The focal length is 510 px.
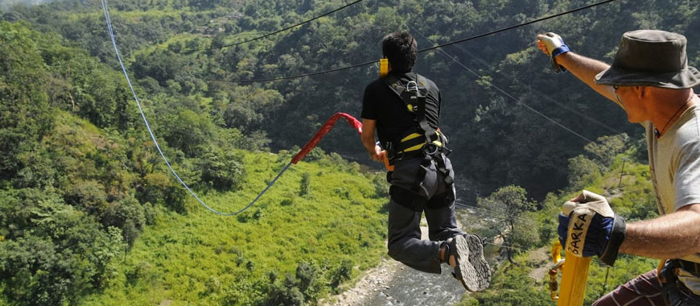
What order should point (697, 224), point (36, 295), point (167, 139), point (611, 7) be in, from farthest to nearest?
point (611, 7) → point (167, 139) → point (36, 295) → point (697, 224)

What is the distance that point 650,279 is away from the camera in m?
2.19

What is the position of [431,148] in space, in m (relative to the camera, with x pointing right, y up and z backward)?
(0.50, 0.03, -3.14)

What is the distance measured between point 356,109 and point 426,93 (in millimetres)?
34332

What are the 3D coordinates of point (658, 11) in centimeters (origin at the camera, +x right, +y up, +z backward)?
(1795, 822, -2964)

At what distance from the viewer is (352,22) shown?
43844 millimetres

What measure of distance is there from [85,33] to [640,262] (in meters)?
56.2

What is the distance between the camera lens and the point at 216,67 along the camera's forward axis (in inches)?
1874

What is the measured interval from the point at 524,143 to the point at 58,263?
23.3 m

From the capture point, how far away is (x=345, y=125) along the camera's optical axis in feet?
119

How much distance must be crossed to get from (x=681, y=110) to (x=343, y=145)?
3382 centimetres

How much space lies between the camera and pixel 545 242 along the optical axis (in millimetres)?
18328

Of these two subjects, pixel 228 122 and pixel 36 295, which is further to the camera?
pixel 228 122

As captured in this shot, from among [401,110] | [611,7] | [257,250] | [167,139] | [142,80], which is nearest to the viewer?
[401,110]

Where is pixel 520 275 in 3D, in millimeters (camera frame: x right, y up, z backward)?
(5470, -3925, -16297)

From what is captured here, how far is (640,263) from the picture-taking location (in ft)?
48.5

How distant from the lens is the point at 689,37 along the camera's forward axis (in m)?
27.0

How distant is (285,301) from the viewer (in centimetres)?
1644

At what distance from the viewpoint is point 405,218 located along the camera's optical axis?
304 cm

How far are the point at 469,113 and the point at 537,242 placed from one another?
16.5m

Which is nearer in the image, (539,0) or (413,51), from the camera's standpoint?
(413,51)

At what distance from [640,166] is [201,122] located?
20.9m

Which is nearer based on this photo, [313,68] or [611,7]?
[611,7]
